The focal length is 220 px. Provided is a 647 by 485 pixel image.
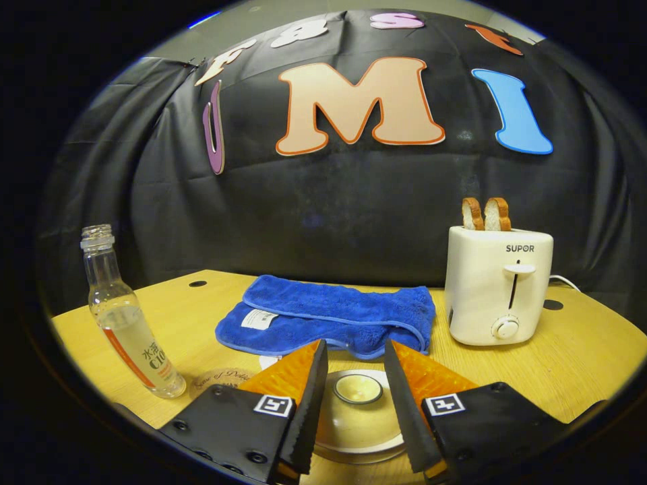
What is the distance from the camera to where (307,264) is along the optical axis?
1.739ft

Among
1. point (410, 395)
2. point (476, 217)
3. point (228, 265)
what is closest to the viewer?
point (410, 395)

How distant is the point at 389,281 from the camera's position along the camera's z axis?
1.526 ft

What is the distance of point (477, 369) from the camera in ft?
0.506

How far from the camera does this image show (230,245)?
0.609 metres

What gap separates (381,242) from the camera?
44.1cm

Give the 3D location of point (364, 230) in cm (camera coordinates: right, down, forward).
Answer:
(8.6, -2.9, 44.8)

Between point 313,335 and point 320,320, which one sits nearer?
point 313,335

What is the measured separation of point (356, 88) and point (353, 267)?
0.476 metres

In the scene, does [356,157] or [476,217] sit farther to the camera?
[356,157]

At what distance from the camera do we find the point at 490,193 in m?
0.323

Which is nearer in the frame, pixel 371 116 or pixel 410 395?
pixel 410 395

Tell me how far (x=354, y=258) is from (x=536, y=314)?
1.250 ft

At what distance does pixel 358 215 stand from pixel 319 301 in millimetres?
217

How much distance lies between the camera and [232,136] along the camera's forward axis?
497 millimetres

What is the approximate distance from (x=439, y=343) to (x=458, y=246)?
153 mm

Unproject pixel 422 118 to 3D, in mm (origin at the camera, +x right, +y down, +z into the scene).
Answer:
(189, -293, 338)

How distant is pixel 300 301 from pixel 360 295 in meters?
0.104

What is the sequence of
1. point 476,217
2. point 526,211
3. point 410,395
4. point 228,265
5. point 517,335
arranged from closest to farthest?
point 410,395
point 517,335
point 476,217
point 526,211
point 228,265

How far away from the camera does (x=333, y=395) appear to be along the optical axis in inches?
3.59

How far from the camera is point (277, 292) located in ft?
1.308

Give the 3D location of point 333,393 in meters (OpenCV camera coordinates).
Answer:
(0.001, 0.090, 0.088)

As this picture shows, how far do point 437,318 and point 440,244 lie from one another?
178 millimetres
